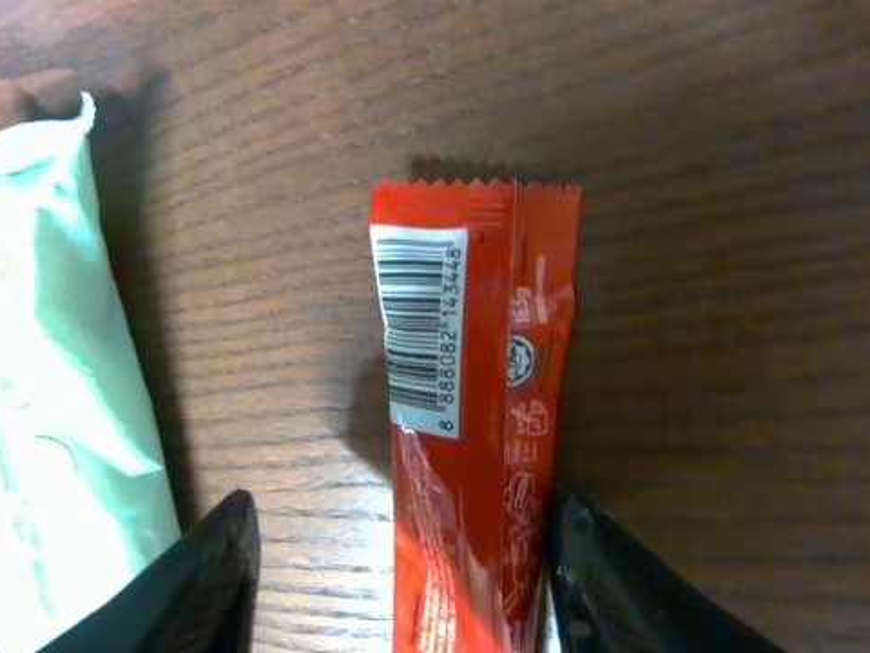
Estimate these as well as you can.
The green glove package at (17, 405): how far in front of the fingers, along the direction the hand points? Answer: Still 2 cm.
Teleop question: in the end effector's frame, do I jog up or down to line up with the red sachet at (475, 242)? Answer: It's up in the gripper's frame.
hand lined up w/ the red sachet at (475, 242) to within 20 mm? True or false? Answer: false
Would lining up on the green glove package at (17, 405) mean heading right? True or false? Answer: false
